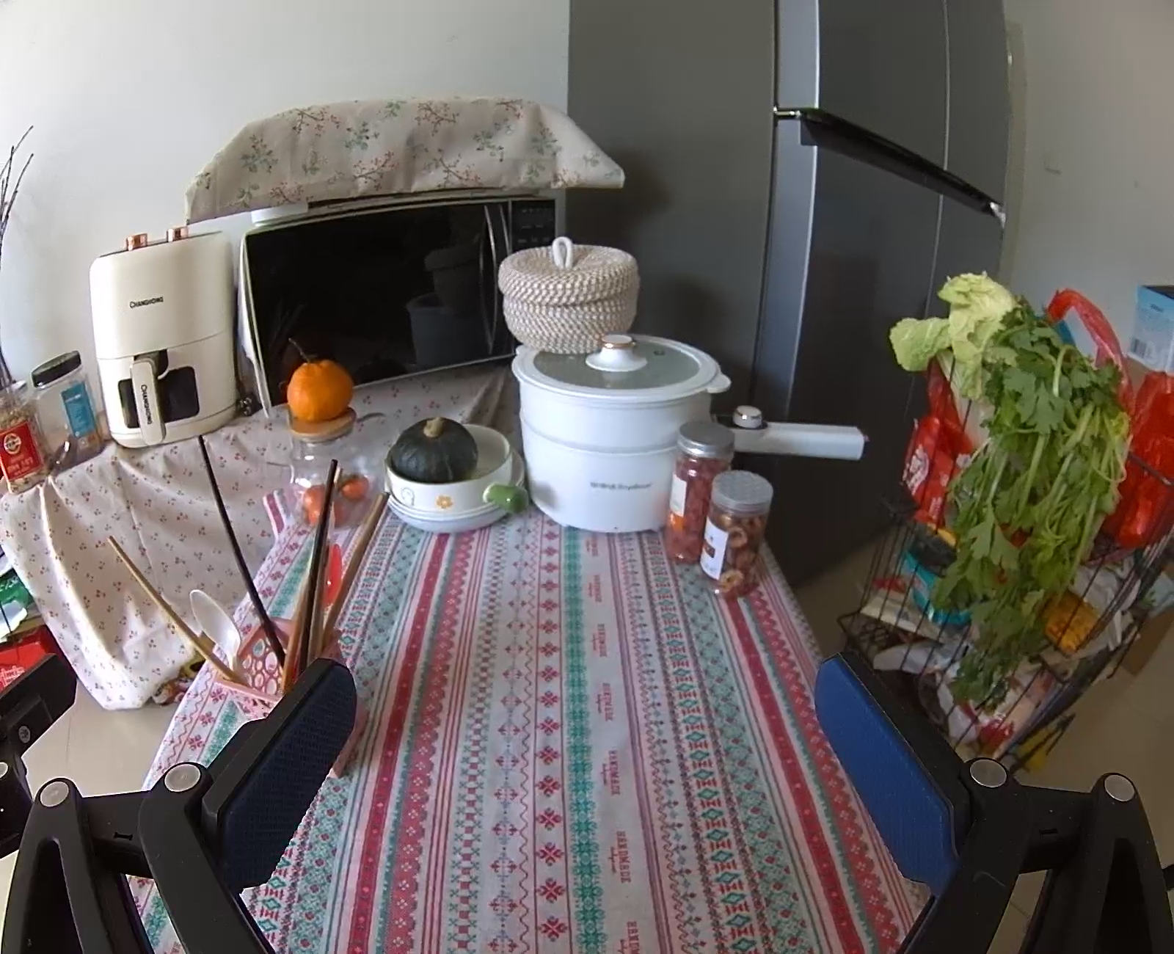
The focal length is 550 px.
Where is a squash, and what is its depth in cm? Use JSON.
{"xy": [434, 452], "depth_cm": 60.4}
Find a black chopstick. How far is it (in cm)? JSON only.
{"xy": [258, 607], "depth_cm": 35.3}
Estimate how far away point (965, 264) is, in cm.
90.6
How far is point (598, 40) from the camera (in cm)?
78.2
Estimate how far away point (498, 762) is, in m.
0.380
